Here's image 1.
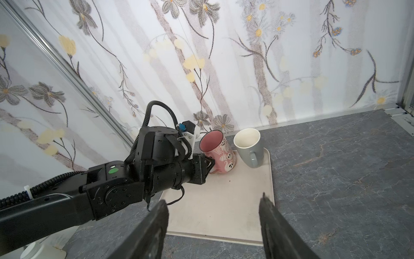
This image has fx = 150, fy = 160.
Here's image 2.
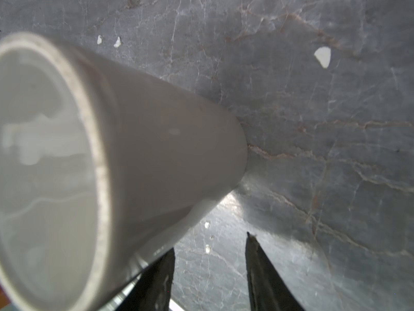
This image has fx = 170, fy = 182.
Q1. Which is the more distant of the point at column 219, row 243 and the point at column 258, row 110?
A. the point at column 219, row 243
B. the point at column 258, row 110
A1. A. the point at column 219, row 243

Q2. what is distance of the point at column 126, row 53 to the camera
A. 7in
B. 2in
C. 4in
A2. A. 7in

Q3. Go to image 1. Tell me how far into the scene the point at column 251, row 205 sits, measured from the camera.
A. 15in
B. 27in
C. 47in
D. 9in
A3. A. 15in

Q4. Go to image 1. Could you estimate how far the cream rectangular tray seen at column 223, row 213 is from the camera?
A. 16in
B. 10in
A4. A. 16in

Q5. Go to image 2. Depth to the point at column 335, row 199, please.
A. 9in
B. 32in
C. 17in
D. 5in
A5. D. 5in

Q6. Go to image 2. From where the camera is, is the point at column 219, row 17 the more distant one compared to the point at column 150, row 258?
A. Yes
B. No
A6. A. Yes

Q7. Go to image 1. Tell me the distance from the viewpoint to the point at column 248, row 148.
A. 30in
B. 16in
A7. B. 16in

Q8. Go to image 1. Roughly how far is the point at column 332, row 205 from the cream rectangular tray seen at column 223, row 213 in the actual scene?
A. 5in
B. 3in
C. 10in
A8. C. 10in

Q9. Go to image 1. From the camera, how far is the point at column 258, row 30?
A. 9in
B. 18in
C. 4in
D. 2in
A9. B. 18in

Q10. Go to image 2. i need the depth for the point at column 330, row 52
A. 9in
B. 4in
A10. B. 4in

